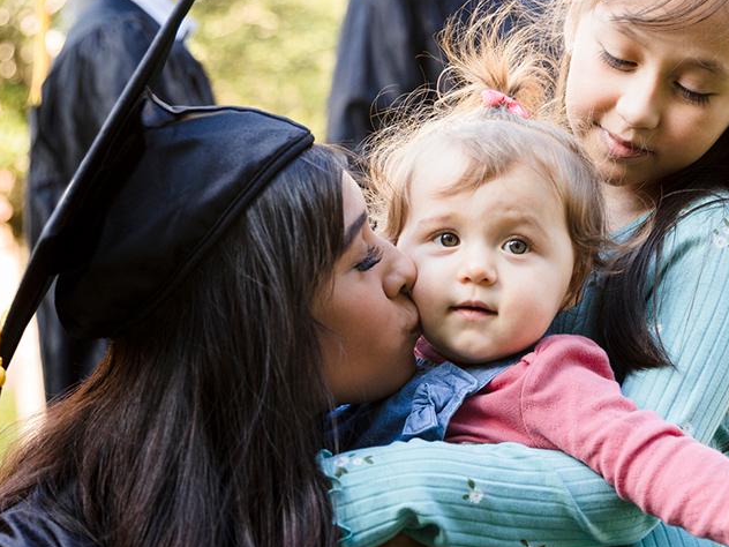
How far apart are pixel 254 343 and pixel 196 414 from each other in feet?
0.31

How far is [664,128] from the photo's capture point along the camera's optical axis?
188 cm

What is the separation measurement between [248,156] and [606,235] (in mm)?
477

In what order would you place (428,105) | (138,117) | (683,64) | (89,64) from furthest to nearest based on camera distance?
(89,64) > (428,105) > (683,64) > (138,117)

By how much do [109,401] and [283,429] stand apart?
0.64ft

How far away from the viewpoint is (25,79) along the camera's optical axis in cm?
1440

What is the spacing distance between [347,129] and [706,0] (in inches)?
71.3

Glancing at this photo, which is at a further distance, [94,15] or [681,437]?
[94,15]

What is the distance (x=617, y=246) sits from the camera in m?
1.89

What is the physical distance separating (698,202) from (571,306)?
0.67 feet

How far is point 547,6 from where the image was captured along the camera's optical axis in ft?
7.45

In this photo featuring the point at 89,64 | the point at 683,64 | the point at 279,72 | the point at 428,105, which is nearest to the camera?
the point at 683,64

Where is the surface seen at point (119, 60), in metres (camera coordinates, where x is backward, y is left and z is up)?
(-3.66, 0.56, 0.48)

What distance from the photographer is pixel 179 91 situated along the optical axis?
3.62 m

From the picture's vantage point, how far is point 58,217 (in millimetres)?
1528

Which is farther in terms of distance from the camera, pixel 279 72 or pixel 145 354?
pixel 279 72

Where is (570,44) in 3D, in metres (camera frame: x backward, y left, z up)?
(-2.08, -0.27, 0.30)

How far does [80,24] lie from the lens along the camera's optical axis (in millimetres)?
3796

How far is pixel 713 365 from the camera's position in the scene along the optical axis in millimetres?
1779

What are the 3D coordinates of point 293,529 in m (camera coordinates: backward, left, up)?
(-1.59, 0.07, -0.25)

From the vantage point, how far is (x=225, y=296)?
5.36 ft

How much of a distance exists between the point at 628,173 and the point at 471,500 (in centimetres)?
57
